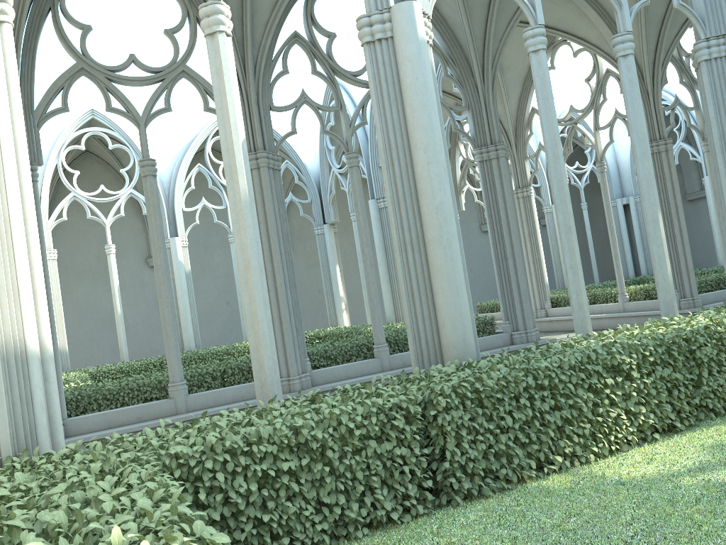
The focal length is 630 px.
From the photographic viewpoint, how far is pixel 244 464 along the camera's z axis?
3624 millimetres

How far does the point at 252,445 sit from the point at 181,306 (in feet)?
46.2

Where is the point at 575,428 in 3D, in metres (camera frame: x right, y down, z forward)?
(1.60, 1.17, 4.73)

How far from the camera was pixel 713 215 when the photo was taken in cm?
2159

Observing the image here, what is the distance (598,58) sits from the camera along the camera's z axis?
49.8ft

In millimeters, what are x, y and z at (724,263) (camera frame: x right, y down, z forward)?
(8364, -205, 14529)

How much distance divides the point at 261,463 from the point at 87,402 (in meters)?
6.06

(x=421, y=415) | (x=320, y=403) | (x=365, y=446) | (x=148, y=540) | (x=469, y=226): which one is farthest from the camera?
(x=469, y=226)

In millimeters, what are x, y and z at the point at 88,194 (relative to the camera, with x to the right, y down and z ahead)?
(-7270, -2060, 16680)

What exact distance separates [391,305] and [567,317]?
472cm

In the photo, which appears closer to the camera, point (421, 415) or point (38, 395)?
point (38, 395)

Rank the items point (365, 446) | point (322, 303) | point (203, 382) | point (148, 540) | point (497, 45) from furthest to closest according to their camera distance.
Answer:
1. point (322, 303)
2. point (497, 45)
3. point (203, 382)
4. point (365, 446)
5. point (148, 540)

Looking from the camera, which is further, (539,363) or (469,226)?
(469,226)

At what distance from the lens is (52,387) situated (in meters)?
4.24

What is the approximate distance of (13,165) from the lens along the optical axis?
4221mm

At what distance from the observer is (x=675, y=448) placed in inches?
189

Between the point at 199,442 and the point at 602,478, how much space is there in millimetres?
2773

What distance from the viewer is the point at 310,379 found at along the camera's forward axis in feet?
31.9

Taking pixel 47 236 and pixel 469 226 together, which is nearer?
pixel 47 236

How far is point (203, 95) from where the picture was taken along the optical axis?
9.72m

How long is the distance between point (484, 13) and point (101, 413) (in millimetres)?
9250

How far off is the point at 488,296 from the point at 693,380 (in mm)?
21633

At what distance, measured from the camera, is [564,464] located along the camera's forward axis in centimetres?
469
